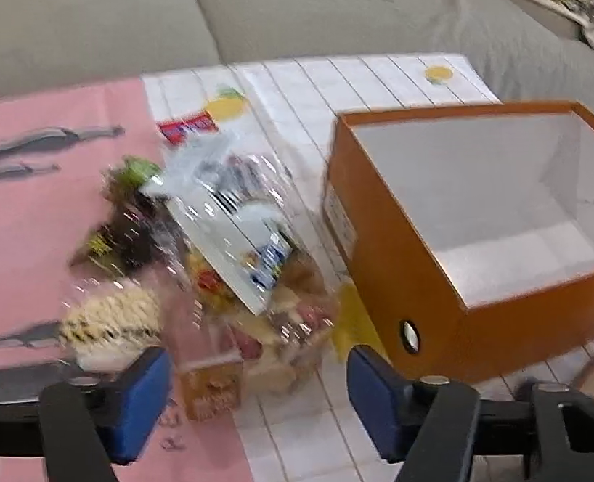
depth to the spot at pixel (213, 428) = 366 mm
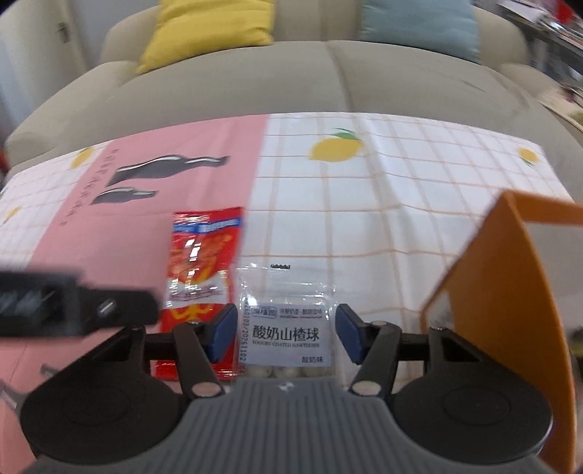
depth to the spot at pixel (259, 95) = 429 mm
